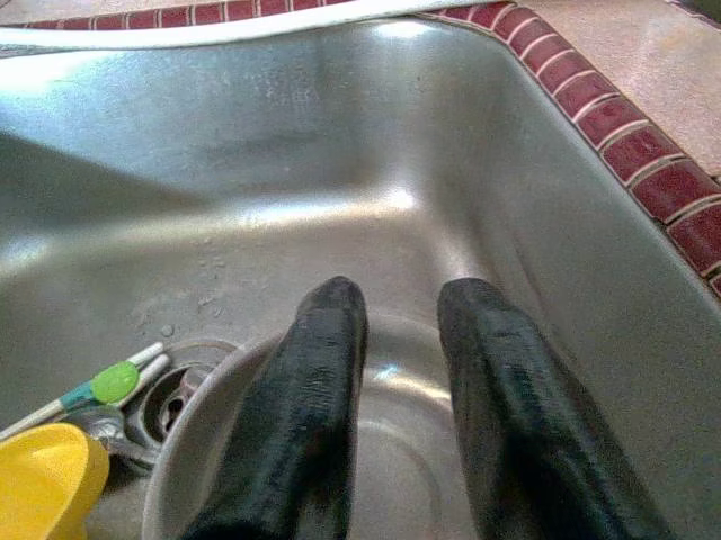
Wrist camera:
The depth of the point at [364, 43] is 26.3 centimetres.
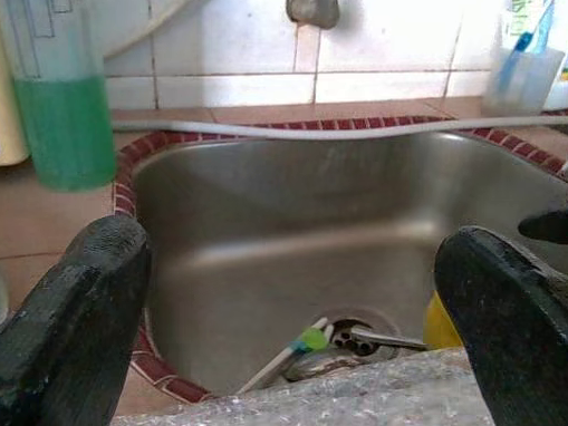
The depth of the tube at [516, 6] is 50.1 centimetres.
